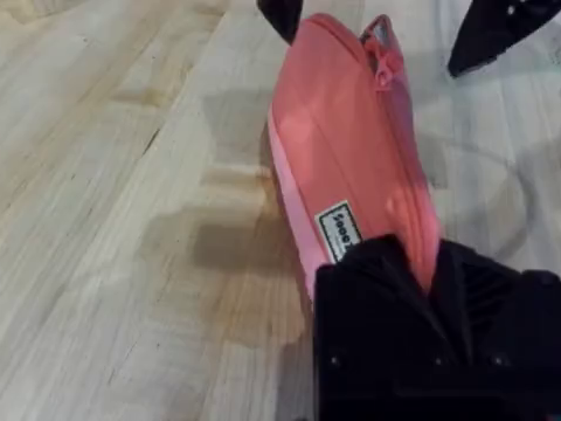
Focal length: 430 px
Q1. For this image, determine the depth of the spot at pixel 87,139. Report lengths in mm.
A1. 311 mm

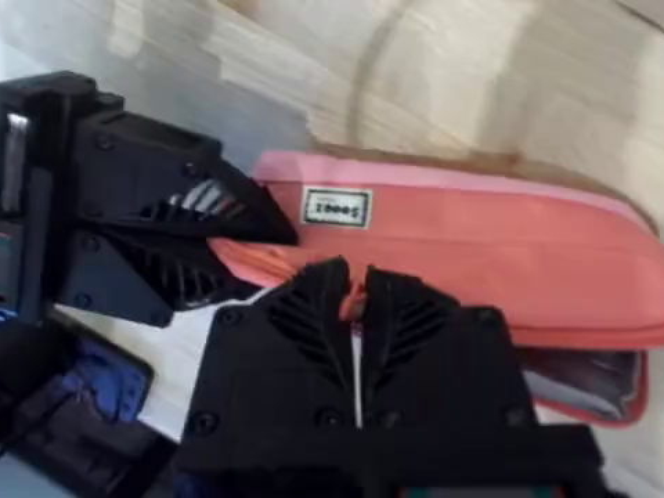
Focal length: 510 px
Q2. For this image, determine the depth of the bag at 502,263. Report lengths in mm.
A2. 229 mm

